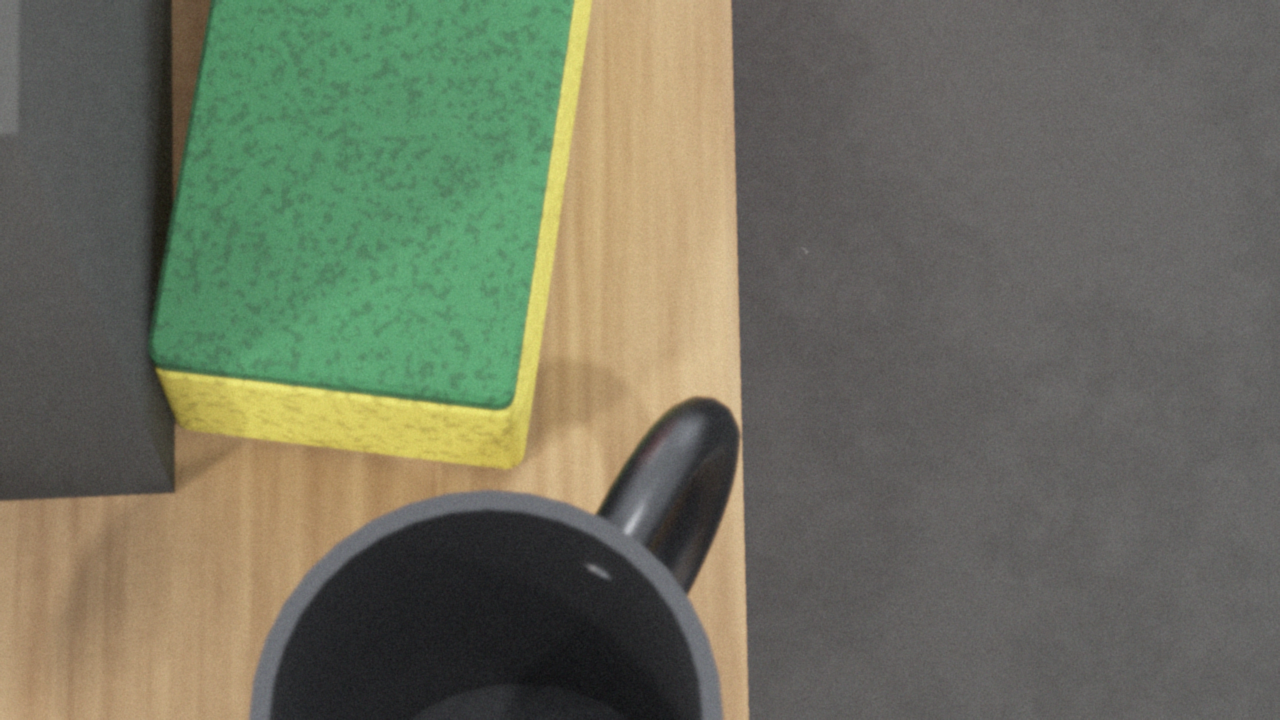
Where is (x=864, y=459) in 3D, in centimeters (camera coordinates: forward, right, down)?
(152.5, 8.7, 3.8)

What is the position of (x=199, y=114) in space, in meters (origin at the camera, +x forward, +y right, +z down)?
(0.680, -0.076, -0.042)

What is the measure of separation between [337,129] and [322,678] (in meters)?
0.111

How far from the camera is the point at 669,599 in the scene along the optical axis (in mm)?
578

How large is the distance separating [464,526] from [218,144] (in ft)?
0.383

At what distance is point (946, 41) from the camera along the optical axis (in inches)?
62.24

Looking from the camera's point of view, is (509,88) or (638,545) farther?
(509,88)

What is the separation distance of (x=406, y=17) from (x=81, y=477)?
0.098 m

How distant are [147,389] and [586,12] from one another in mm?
113

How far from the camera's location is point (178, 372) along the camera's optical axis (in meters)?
0.670

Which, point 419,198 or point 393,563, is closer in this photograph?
point 393,563

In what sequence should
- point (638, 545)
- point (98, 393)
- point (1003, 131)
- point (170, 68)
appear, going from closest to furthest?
point (638, 545) < point (98, 393) < point (170, 68) < point (1003, 131)

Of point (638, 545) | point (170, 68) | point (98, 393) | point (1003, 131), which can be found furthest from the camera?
point (1003, 131)

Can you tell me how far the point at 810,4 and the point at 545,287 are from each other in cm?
89.9

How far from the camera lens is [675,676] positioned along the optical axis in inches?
24.18

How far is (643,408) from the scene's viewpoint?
70.4cm

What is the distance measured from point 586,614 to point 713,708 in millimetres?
60

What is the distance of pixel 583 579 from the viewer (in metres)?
0.609

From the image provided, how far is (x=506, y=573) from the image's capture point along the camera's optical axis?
61.6cm

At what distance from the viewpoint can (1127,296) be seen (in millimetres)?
1545

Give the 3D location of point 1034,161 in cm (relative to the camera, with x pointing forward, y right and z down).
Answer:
(156.4, 15.6, -7.9)

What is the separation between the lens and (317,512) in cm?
69.8

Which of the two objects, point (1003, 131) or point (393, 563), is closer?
point (393, 563)
